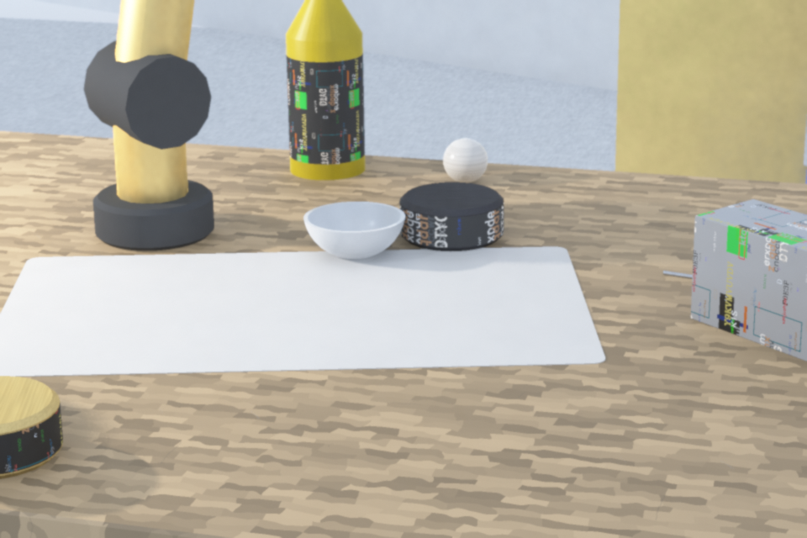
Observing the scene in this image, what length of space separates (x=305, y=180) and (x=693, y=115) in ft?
4.30

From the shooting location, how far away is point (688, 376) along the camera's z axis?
1221 mm

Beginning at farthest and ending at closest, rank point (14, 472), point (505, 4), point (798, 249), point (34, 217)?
1. point (505, 4)
2. point (34, 217)
3. point (798, 249)
4. point (14, 472)

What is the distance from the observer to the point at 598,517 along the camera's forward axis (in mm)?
1030

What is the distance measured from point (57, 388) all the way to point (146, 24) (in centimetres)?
35.5

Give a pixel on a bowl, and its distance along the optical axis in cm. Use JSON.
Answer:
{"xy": [354, 228], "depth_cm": 149.2}

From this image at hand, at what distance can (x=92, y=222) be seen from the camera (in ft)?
5.09

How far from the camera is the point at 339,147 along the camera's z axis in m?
1.65

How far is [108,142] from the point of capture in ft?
5.88

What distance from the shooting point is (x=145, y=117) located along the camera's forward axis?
4.732 feet

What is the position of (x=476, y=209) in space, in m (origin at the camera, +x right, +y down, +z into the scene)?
(0.058, -0.047, 1.459)

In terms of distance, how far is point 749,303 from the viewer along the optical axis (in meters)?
1.27

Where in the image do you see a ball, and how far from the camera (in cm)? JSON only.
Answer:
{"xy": [465, 160], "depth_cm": 162.5}

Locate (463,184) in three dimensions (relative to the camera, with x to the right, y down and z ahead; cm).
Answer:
(5.0, -7.0, 152.1)

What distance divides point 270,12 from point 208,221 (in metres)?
4.58

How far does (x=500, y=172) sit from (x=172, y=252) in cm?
35.0

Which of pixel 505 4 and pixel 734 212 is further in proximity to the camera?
pixel 505 4

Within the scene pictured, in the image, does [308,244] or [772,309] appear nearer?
[772,309]

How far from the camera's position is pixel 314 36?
5.318 feet
